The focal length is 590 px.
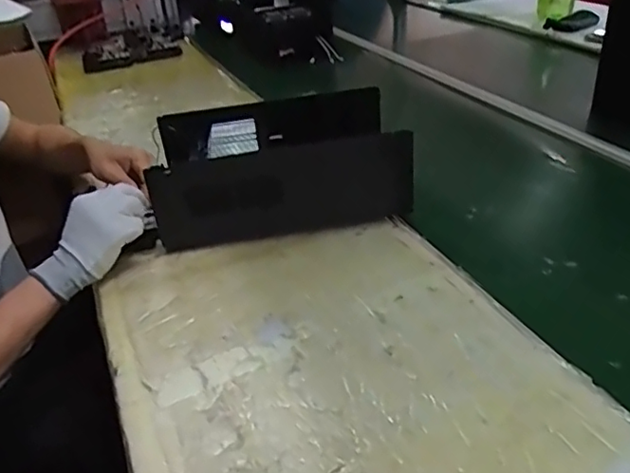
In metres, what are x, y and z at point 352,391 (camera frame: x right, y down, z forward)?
(0.037, 0.153, 0.585)

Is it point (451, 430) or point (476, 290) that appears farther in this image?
point (476, 290)

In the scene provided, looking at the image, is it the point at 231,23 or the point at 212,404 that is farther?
the point at 231,23

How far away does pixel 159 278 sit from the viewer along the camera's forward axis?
0.76 m

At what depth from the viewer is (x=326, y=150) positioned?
81.4cm

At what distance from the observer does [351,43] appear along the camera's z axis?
1726mm

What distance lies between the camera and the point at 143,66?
1.83 metres

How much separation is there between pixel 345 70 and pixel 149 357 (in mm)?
1289

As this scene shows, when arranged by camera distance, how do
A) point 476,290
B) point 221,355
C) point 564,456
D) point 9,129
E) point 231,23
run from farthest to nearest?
1. point 231,23
2. point 9,129
3. point 476,290
4. point 221,355
5. point 564,456

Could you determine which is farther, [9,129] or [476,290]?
[9,129]

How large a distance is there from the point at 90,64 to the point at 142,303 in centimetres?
133.6

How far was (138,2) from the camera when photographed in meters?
2.04

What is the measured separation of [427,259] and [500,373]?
21.2 cm

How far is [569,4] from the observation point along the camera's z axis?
70.59 inches

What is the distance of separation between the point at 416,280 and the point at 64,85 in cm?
145.0

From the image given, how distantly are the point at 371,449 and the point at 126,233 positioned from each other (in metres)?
0.44

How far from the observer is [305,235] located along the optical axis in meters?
0.84

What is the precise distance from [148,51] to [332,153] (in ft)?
4.29

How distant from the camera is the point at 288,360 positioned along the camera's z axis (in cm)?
62.3

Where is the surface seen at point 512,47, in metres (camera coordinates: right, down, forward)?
(0.715, -0.684, 2.143)

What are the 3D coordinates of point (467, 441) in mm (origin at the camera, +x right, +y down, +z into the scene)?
(133, 179, 520)

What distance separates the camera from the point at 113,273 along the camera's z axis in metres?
0.79

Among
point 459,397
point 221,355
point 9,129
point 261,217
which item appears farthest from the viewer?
point 9,129
